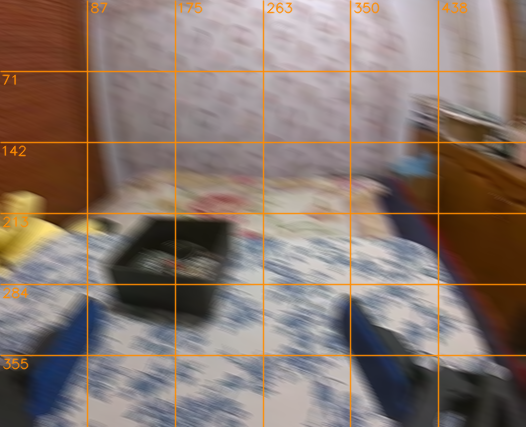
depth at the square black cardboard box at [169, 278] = 28 cm
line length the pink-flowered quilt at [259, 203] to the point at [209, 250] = 89 cm
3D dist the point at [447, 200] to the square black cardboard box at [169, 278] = 178 cm
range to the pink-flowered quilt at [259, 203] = 127 cm
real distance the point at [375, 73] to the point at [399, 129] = 47 cm
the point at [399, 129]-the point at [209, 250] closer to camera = The point at [209, 250]
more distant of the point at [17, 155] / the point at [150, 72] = The point at [150, 72]
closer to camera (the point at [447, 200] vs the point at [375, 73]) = The point at [447, 200]
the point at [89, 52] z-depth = 170 cm
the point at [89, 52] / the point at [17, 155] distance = 148 cm
